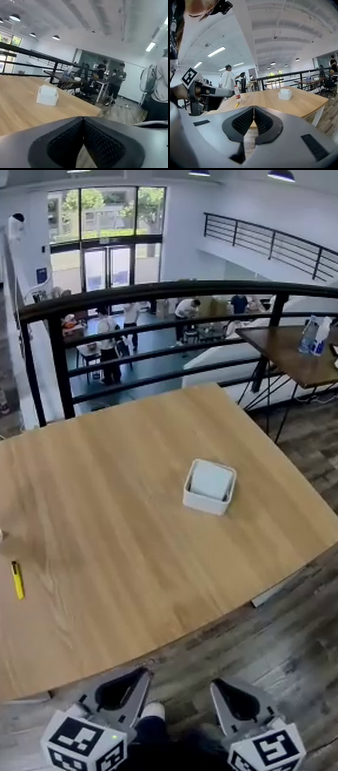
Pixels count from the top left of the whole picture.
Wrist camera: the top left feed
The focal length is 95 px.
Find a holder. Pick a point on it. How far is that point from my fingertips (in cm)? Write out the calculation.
Where the fingertips would meet: pixel (89, 114), depth ≈ 11.0 cm
Holder: pixel (47, 93), depth ≈ 56.0 cm
Ahead = object depth - fingertip depth = 56.0 - 11.0 = 45.0 cm
Right of the fingertips ≈ -22.6 cm
Down from the fingertips ≈ 9.1 cm
Straight-line distance = sqrt(ahead^2 + right^2 + down^2) = sqrt(45.0^2 + (-22.6)^2 + 9.1^2) = 51.2 cm
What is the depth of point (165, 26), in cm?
186.6
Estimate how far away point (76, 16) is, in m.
4.485
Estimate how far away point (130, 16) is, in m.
3.158
